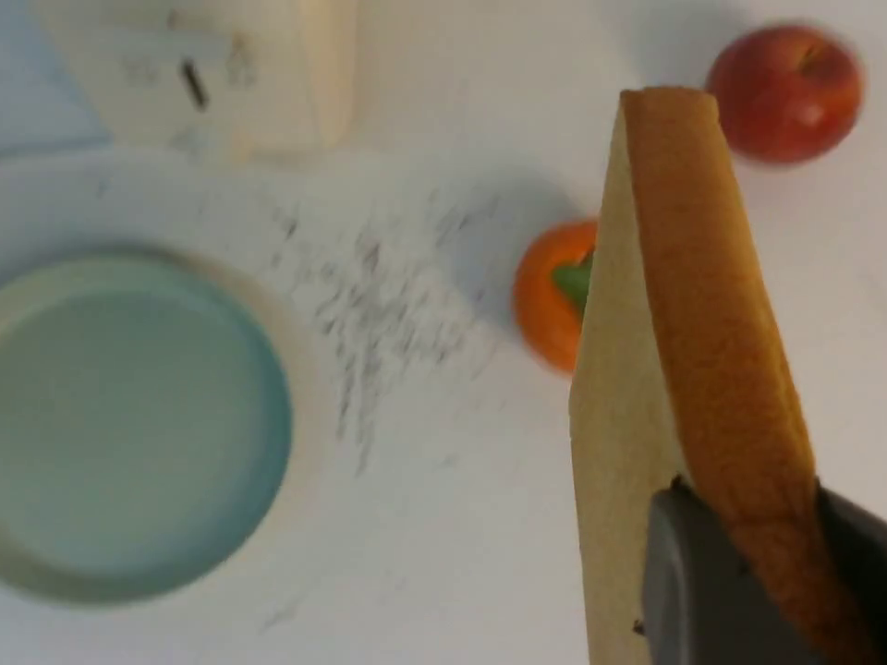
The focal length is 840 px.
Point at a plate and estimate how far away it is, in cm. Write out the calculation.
Position in the image: (104, 426)
Edges: (76, 259), (133, 599)
Span in the image = √((133 - 76)² + (599 - 259)²) = 345 px
Real span ≈ 18.0 cm
Distance = focal length × real span / span in the image = 840 × 18.0 / 345 = 43.8 cm
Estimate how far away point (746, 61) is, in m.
0.433
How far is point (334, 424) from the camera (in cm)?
44.1
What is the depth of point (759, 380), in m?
0.118
